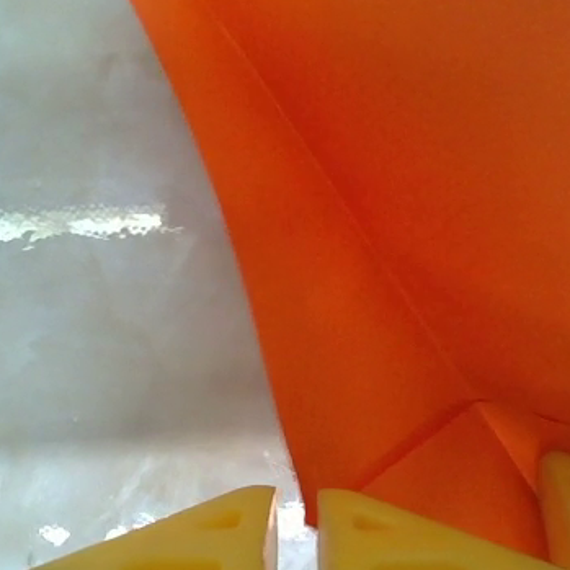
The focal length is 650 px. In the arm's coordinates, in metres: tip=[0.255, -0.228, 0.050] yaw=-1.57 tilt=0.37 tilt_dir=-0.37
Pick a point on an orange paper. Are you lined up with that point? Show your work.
Orange paper: at (379, 51)
Going straight down, the gripper lands at: (273, 430)
Gap right in the image ≈ 0.012 m
Gap up in the image ≈ 0.068 m
Image right, in the arm's axes = (cos(yaw), sin(yaw)) = (cos(-1.57), sin(-1.57)) = (0.001, -1.000)
Image up, in the arm's axes = (-sin(yaw), cos(yaw)) = (1.000, 0.001)
Move = gap right × image right + gap up × image up = 0.012 × (0.001, -1.000) + 0.068 × (1.000, 0.001) = (0.068, -0.012) m
Target = tip + move = (0.255, -0.228) + (0.068, -0.012) = (0.323, -0.240) m
Distance to move = √(0.068² + (-0.012)²) = 0.069 m
Lined up (within 0.02 m)? 0.069 ≥ 0.02, so no
